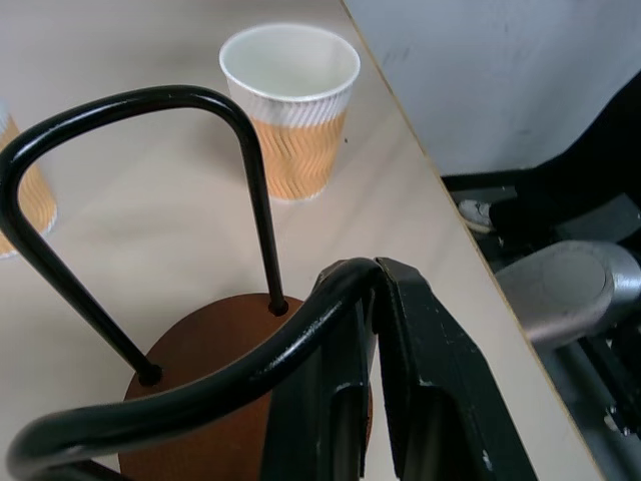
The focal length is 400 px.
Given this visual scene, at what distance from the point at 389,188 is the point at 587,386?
2.975 feet

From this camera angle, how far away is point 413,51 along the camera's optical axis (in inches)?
32.41

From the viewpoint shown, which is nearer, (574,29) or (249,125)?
(249,125)

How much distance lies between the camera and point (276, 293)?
16.9 cm

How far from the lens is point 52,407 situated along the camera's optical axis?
176 mm

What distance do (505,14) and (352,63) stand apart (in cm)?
76.1

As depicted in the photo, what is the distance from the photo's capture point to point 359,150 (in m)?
0.29

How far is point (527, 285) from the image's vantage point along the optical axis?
392 mm

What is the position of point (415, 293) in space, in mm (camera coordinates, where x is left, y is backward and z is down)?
(-18, -76, 10)

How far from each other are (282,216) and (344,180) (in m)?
0.05

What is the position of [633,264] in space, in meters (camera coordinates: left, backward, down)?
(-0.286, -0.355, 0.020)

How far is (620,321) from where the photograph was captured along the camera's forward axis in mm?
364

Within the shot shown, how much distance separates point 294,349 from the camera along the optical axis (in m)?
0.06

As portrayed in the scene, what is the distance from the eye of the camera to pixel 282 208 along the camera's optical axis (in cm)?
25.8

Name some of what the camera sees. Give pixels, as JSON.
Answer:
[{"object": "wire", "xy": [301, 327]}]

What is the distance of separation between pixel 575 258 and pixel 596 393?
0.71 meters

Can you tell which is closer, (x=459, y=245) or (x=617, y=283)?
(x=459, y=245)

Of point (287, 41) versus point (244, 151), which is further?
point (287, 41)
